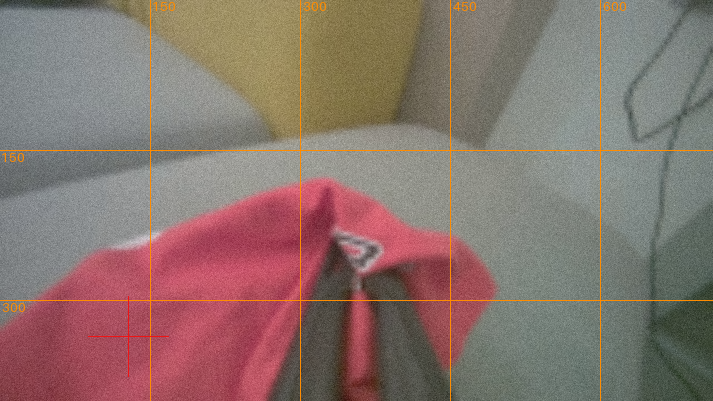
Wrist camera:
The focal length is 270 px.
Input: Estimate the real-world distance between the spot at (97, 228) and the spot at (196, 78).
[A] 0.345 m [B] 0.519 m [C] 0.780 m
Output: B
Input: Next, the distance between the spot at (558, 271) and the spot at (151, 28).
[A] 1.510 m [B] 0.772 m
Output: A
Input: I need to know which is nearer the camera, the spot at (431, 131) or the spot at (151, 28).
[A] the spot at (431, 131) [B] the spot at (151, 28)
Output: A
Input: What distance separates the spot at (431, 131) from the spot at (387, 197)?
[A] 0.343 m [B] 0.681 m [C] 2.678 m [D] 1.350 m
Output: A
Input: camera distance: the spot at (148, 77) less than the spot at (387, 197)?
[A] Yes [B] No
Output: B
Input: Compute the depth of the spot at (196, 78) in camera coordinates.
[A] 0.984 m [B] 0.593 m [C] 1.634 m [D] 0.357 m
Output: B
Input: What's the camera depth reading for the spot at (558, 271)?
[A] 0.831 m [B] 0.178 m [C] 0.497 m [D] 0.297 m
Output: D
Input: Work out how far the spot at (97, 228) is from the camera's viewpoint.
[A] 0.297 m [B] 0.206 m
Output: B
